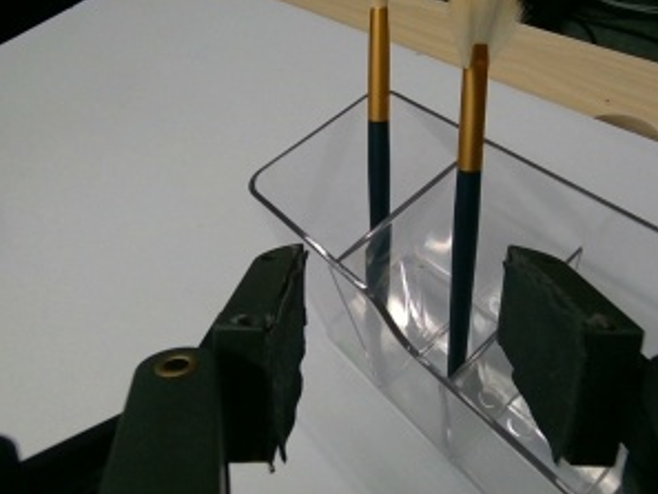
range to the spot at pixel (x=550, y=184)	13.1cm.
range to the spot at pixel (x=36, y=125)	41.3cm.
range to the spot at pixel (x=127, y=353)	25.0cm.
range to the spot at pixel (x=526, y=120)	28.9cm.
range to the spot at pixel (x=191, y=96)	38.6cm.
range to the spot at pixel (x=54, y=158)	37.8cm.
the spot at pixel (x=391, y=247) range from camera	14.9cm.
